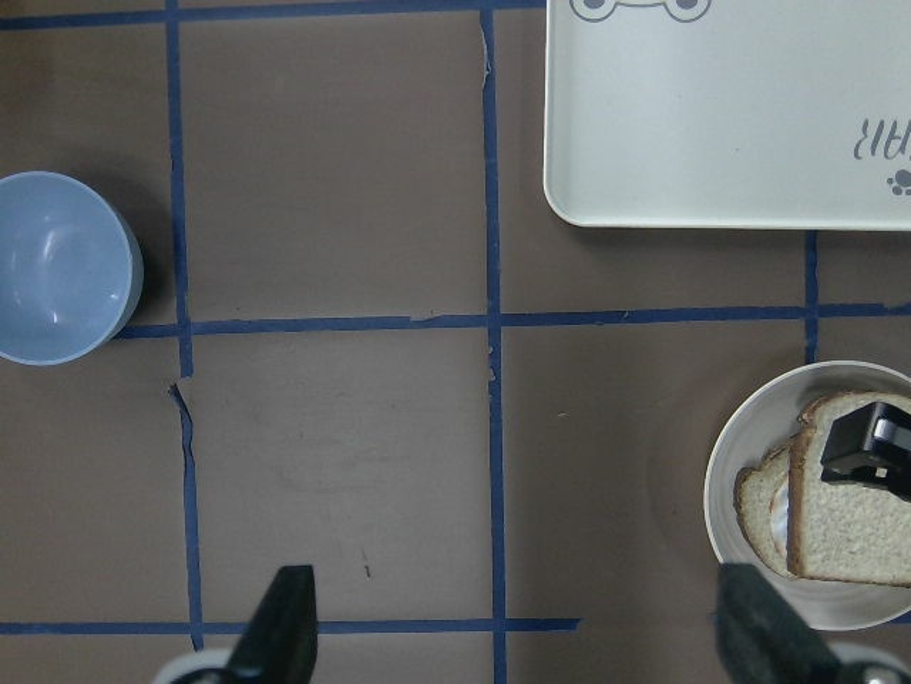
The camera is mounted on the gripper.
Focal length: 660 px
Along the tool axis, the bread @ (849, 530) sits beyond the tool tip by 289 mm.
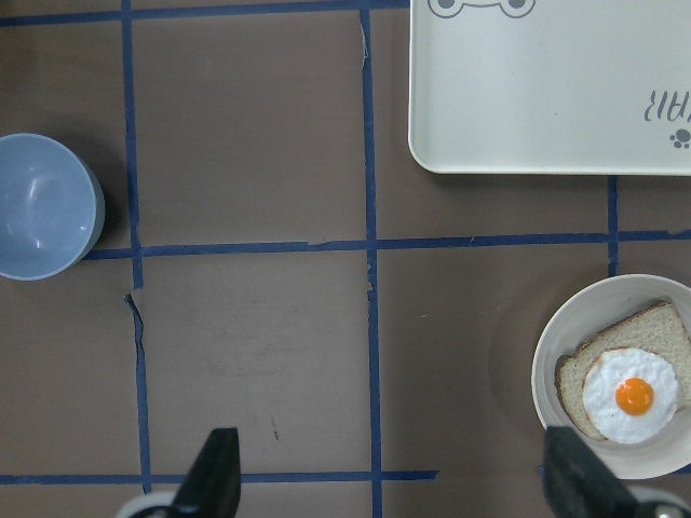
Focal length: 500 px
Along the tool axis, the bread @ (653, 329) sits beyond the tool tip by 317 mm.
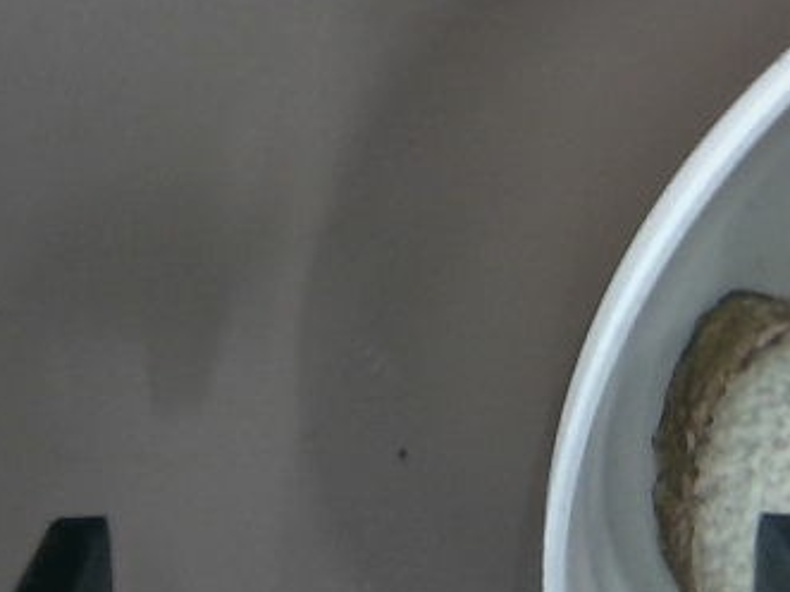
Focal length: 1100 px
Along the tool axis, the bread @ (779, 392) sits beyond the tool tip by 17 mm.
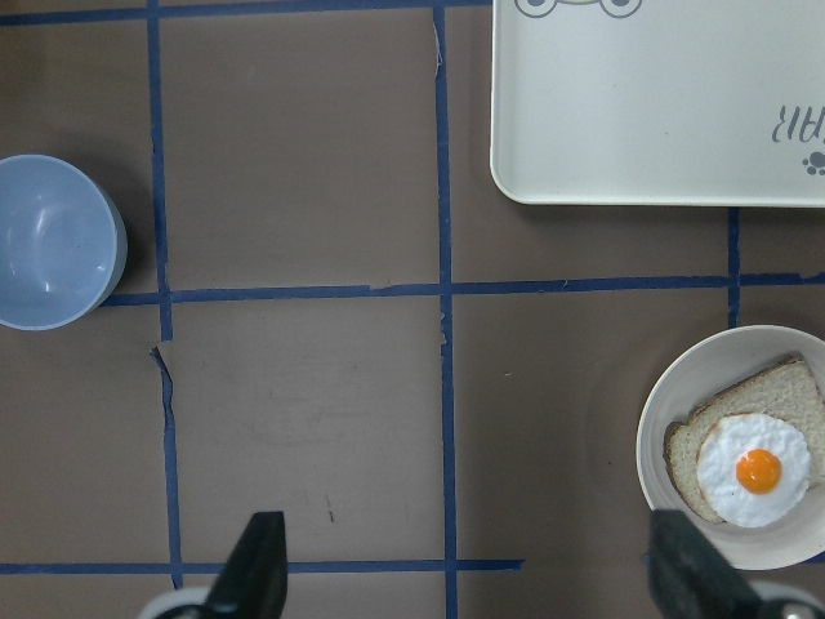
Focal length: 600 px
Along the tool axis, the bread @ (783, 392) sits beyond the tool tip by 318 mm.
